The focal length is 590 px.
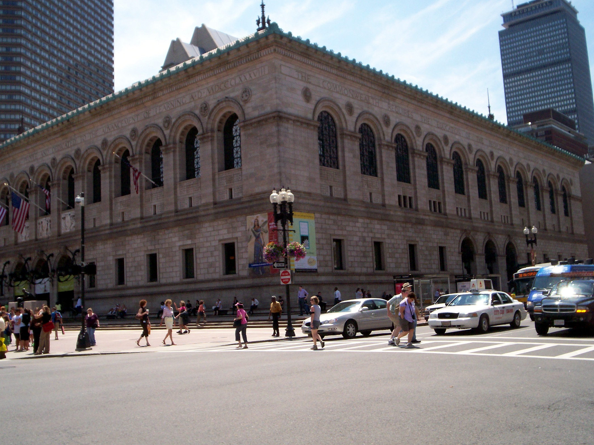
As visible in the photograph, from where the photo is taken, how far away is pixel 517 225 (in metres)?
58.4

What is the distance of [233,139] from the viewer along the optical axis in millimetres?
39534

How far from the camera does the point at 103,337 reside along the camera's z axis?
105 feet

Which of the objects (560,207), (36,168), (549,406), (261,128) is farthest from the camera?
(560,207)

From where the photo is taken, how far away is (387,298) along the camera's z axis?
124 feet

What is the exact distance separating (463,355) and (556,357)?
6.84 ft

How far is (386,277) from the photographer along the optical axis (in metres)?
41.7

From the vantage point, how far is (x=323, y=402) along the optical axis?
883 centimetres

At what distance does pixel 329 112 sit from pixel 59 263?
27.1 m

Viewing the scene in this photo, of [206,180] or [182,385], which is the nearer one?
[182,385]

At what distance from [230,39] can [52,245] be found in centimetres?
2465

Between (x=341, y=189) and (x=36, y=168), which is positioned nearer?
(x=341, y=189)

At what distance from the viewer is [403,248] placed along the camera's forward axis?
144 ft

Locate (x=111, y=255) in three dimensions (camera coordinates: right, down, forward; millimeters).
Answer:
(-14433, 2544, 45454)

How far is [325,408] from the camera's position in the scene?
8.41 meters

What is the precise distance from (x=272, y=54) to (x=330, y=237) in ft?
39.8

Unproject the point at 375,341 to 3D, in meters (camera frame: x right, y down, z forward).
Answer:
(2.73, 4.16, 20.38)

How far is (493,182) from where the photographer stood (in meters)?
55.8

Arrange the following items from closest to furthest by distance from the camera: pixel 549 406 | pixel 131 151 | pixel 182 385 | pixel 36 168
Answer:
1. pixel 549 406
2. pixel 182 385
3. pixel 131 151
4. pixel 36 168

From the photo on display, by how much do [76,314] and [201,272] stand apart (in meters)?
14.7

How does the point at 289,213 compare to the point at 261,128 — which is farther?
the point at 261,128

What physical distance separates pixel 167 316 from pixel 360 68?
2483cm

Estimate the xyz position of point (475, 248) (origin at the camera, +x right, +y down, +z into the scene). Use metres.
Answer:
(15.70, 2.26, 51.57)
